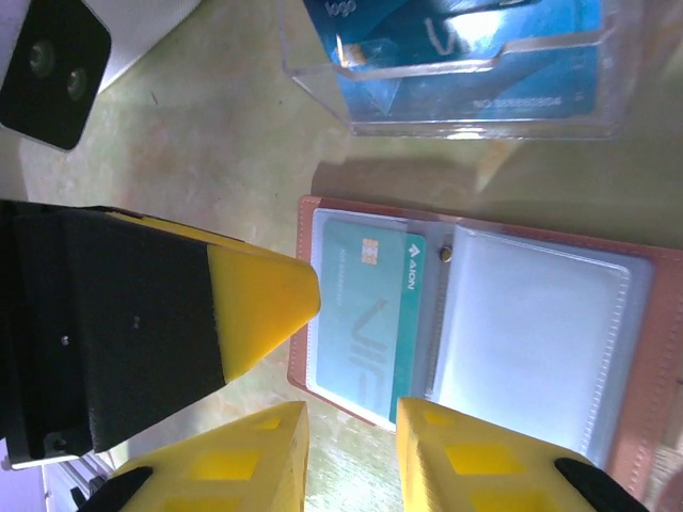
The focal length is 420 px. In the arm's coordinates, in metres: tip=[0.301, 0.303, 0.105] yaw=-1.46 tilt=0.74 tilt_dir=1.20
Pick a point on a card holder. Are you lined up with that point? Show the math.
Card holder: at (534, 331)
Where the gripper would land if it went straight down: (484, 333)
Gap right in the image: about 0.017 m
Gap up in the image: about 0.003 m
Image right, in the arm's axes = (cos(yaw), sin(yaw)) = (cos(-1.46), sin(-1.46)) = (0.111, -0.994)
Image up, in the arm's axes = (-sin(yaw), cos(yaw)) = (0.994, 0.111)
Move = gap right * image right + gap up * image up = 0.017 * (0.111, -0.994) + 0.003 * (0.994, 0.111) = (0.005, -0.017) m
Goal = tip + move = (0.301, 0.303) + (0.005, -0.017) = (0.306, 0.286) m
Distance to move = sqrt(0.005^2 + (-0.017)^2) = 0.018 m
Lined up (within 0.02 m)? 0.018 < 0.02, so yes
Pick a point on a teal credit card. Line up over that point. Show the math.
Teal credit card: at (363, 320)
Where the gripper would land if it went straight down: (484, 333)
Gap right in the image: about -0.056 m
Gap up in the image: about -0.004 m
Image right, in the arm's axes = (cos(yaw), sin(yaw)) = (cos(-1.46), sin(-1.46)) = (0.111, -0.994)
Image up, in the arm's axes = (-sin(yaw), cos(yaw)) = (0.994, 0.111)
Move = gap right * image right + gap up * image up = -0.056 * (0.111, -0.994) + (-0.004) * (0.994, 0.111) = (-0.010, 0.055) m
Goal = tip + move = (0.301, 0.303) + (-0.010, 0.055) = (0.291, 0.358) m
Distance to move = sqrt((-0.010)^2 + 0.055^2) = 0.056 m
Lined up before moving (within 0.02 m)? 0.056 >= 0.02, so no
